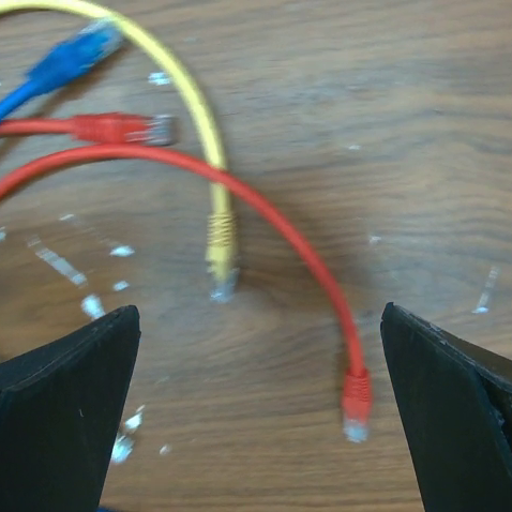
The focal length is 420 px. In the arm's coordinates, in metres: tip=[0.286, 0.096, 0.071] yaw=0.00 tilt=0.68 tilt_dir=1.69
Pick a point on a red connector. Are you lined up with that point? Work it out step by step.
Red connector: at (109, 128)
Going straight down, the gripper lands at: (271, 275)
Gap right in the picture ≈ -0.071 m
Gap up in the picture ≈ 0.069 m
Picture right, in the arm's axes = (cos(yaw), sin(yaw)) = (cos(0.00), sin(0.00)) = (1.000, 0.000)
Picture up, in the arm's axes = (-sin(yaw), cos(yaw)) = (0.000, 1.000)
Move = gap right × picture right + gap up × picture up = -0.071 × (1.000, 0.000) + 0.069 × (0.000, 1.000) = (-0.071, 0.069) m
Target = tip + move = (0.286, 0.096) + (-0.071, 0.069) = (0.215, 0.165) m
Distance to move = √((-0.071)² + 0.069²) = 0.099 m
Lined up (within 0.02 m)? 0.099 ≥ 0.02, so no
